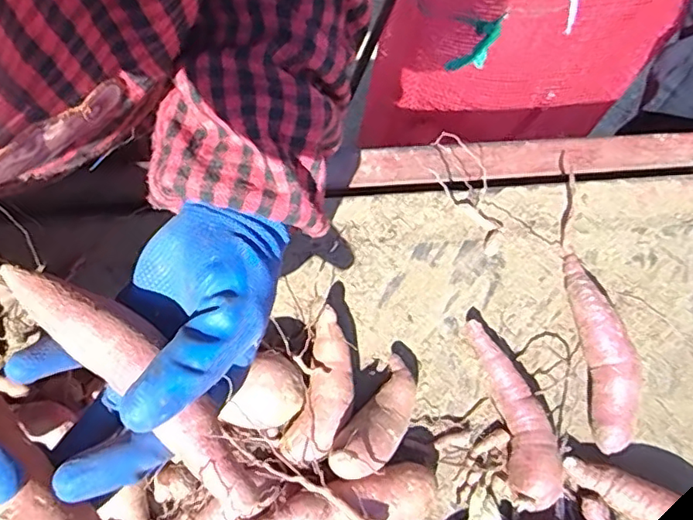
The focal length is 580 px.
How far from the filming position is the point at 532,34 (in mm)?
632

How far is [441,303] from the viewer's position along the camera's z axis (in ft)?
1.501

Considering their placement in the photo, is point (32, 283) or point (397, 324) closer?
point (32, 283)

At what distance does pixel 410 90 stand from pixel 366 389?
409mm

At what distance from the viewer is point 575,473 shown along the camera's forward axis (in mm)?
414

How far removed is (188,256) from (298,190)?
0.202 feet

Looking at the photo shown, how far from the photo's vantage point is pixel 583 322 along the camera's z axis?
447 mm

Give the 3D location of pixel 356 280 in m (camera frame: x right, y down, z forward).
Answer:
(0.007, 0.016, 0.456)

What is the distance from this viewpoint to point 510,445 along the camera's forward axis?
1.377 feet

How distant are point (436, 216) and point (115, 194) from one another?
0.268 metres

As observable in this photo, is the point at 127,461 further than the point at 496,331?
No

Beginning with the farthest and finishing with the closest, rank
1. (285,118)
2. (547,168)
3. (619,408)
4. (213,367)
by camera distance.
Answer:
(547,168), (619,408), (285,118), (213,367)

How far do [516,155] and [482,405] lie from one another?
0.780 ft

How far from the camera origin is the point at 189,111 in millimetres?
290

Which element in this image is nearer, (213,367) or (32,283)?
(213,367)

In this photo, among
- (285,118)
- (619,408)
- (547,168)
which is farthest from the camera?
(547,168)

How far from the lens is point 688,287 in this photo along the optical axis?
1.596 feet

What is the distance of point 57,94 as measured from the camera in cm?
20.6

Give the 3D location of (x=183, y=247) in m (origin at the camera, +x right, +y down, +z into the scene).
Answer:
(-0.080, -0.006, 0.279)

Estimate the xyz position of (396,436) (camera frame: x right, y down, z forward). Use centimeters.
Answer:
(3.2, 11.7, 38.7)

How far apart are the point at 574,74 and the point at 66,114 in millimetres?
616

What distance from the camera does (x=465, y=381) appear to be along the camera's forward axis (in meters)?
0.442

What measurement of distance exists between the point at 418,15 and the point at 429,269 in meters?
0.303
